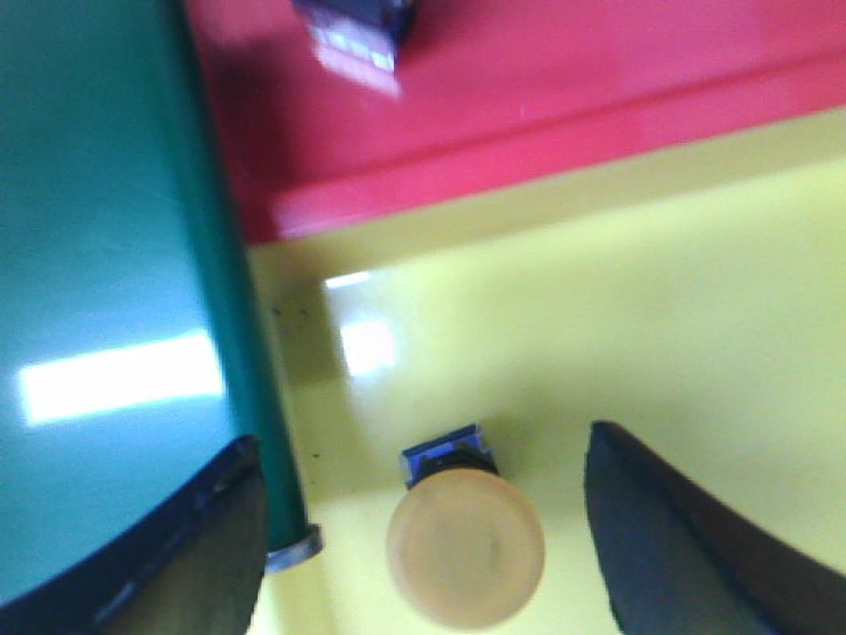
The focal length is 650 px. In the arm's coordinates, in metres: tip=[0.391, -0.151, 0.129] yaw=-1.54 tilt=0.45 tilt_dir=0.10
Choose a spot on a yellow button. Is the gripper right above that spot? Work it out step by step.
Yellow button: at (465, 536)
Where the gripper would land: (443, 421)
Error right in the image ≈ 0.006 m
Error up in the image ≈ -0.020 m
Image right, in the arm's axes = (cos(yaw), sin(yaw)) = (cos(-1.54), sin(-1.54)) = (0.031, -1.000)
Image up, in the arm's axes = (-sin(yaw), cos(yaw)) = (1.000, 0.031)
Move = error right * image right + error up * image up = 0.006 * (0.031, -1.000) + (-0.020) * (1.000, 0.031) = (-0.020, -0.007) m
New position = tip + move = (0.391, -0.151) + (-0.020, -0.007) = (0.371, -0.158) m
Length of the move = sqrt((-0.020)^2 + (-0.007)^2) = 0.021 m
Lined up (within 0.02 m)? 0.021 >= 0.02, so no
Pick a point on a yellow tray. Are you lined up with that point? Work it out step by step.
Yellow tray: at (658, 291)
Where the gripper would land: (443, 421)
Error right in the image ≈ 0.076 m
Error up in the image ≈ 0.045 m
Image right, in the arm's axes = (cos(yaw), sin(yaw)) = (cos(-1.54), sin(-1.54)) = (0.031, -1.000)
Image up, in the arm's axes = (-sin(yaw), cos(yaw)) = (1.000, 0.031)
Move = error right * image right + error up * image up = 0.076 * (0.031, -1.000) + 0.045 * (1.000, 0.031) = (0.047, -0.075) m
New position = tip + move = (0.391, -0.151) + (0.047, -0.075) = (0.438, -0.226) m
Length of the move = sqrt(0.047^2 + (-0.075)^2) = 0.089 m
Lined up (within 0.02 m)? 0.089 >= 0.02, so no
